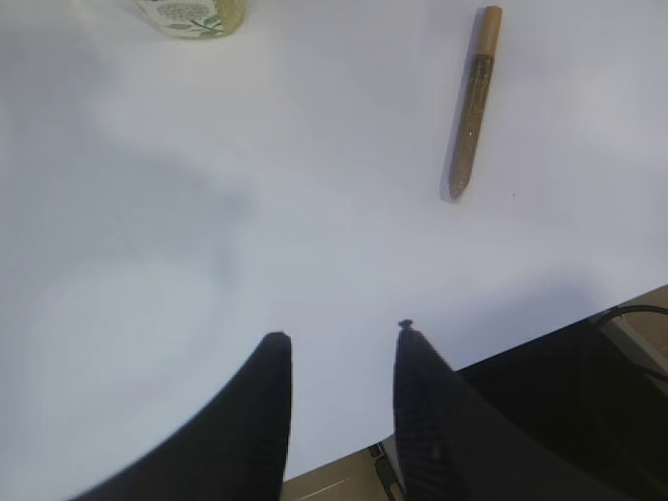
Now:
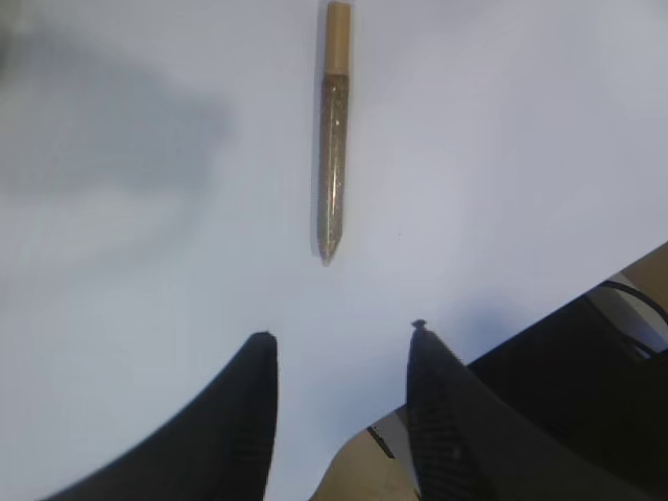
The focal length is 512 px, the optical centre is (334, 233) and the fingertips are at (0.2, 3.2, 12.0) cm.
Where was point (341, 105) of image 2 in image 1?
[485, 79]
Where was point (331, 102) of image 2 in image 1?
[477, 75]
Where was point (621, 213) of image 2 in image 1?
out of view
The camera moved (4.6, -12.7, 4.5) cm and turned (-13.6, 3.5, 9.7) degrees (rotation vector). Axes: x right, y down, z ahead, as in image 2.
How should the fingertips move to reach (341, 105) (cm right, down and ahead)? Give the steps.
Match in image 1: (485, 79)
Lens distortion: small
With the camera's turn undone = (485, 79) rotated by (13.6, -3.5, -9.7) degrees = (425, -87)
Parallax in y = -87 - 105 = -192 px
Pixels from centre = -87 - 233 = -320 px
Depth = (focal length * move down - pixels from centre * move ahead) / parallax = (512 * (-12.7) - (-320) * 4.5) / (-192) = (-6502.4 - (-1440)) / (-192) = -5062.4 / (-192) = 26.4 cm
Right of the camera = (x - centre x) * depth / focal length = (341 - 334) * 26.4 / 512 = 0.4 cm
Down from the camera = (y - centre y) * depth / focal length = (105 - 233) * 26.4 / 512 = -6.6 cm
Offset = (right, down, depth) - fingertips = (0.4, -6.6, 26.4) - (0.2, 3.2, 12.0) = (0.2, -9.8, 14.4) cm
Between the fingers? no
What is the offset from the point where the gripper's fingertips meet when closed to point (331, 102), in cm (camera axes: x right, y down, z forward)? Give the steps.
Match in image 1: (477, 75)
Lens distortion: small
With the camera's turn undone = (477, 75) rotated by (13.6, -3.5, -9.7) degrees = (416, -90)
Parallax in y = -90 - 102 = -192 px
Pixels from centre = -90 - 233 = -323 px
Depth = (focal length * move down - pixels from centre * move ahead) / parallax = (512 * (-12.7) - (-323) * 4.5) / (-192) = (-6502.4 - (-1453.5)) / (-192) = -5048.9 / (-192) = 26.3 cm
Right of the camera = (x - centre x) * depth / focal length = (331 - 334) * 26.3 / 512 = -0.2 cm
Down from the camera = (y - centre y) * depth / focal length = (102 - 233) * 26.3 / 512 = -6.7 cm
Offset = (right, down, depth) - fingertips = (-0.2, -6.7, 26.3) - (0.2, 3.2, 12.0) = (-0.4, -9.9, 14.3) cm
Between the fingers? no
